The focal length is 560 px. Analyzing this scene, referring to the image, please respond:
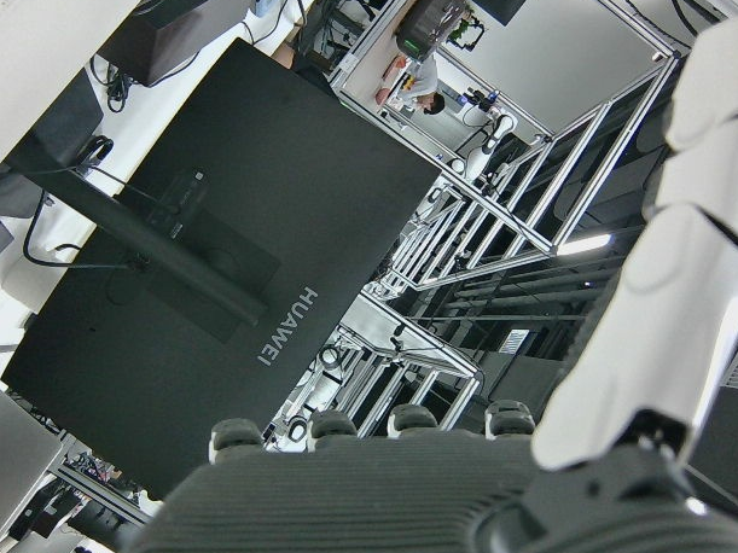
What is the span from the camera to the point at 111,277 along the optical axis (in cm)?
68.7

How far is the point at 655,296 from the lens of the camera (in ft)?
0.264

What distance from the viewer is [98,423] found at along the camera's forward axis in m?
0.691

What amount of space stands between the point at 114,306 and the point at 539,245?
6.517ft

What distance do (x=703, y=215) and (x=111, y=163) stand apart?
35.52 inches

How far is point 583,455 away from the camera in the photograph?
0.079 metres

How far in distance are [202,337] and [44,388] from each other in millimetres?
217

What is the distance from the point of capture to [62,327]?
0.693 metres

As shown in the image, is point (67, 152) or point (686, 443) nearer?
point (686, 443)

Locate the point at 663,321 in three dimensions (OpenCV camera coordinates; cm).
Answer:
(4.1, 0.6, 7.9)

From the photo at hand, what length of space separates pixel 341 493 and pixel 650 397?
4.7 centimetres

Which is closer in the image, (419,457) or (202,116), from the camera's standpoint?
(419,457)

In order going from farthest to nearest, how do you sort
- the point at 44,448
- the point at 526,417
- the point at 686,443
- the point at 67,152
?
the point at 44,448, the point at 67,152, the point at 526,417, the point at 686,443

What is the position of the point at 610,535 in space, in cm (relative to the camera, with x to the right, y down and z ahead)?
(3.1, 3.3, 7.1)

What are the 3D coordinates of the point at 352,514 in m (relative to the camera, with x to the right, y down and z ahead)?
(-0.003, 0.035, 0.083)

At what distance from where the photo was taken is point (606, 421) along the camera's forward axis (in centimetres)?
7.7

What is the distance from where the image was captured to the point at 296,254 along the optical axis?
26.82 inches

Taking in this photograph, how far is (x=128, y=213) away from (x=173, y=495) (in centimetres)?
56.6

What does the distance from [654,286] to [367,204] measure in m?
0.613

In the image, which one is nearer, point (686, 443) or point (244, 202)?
point (686, 443)

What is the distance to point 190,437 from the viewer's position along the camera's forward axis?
2.224 ft

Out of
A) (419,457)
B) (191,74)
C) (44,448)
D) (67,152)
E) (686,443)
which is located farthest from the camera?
(191,74)

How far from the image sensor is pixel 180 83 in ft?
2.977
